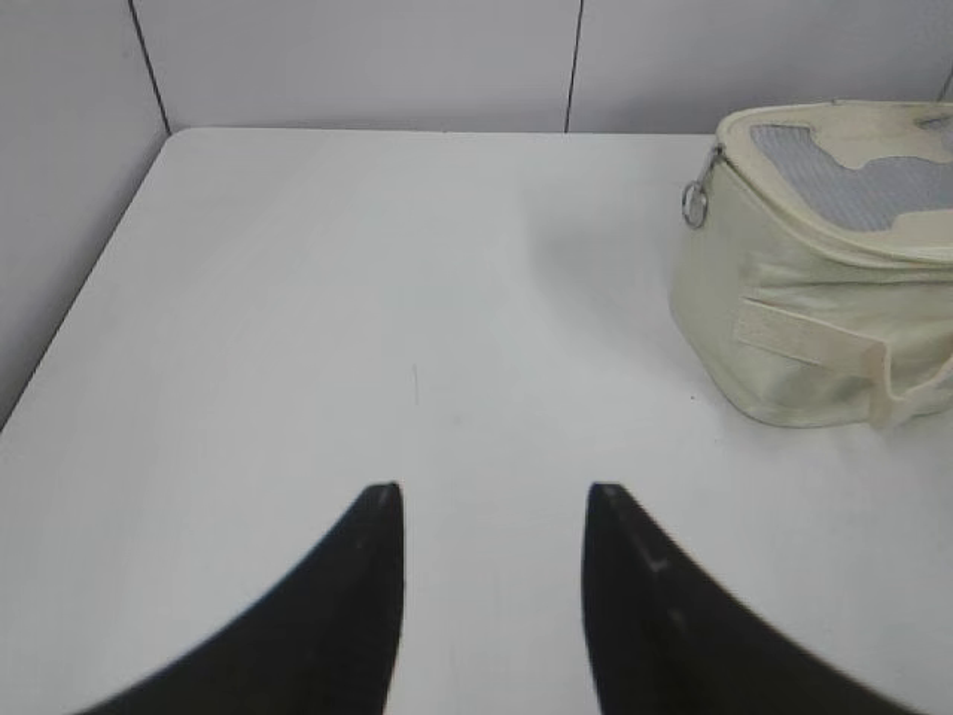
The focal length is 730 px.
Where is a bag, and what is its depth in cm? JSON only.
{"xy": [804, 321], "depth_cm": 41.0}
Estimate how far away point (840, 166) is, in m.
0.421
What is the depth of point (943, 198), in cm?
39.7
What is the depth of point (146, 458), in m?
0.442
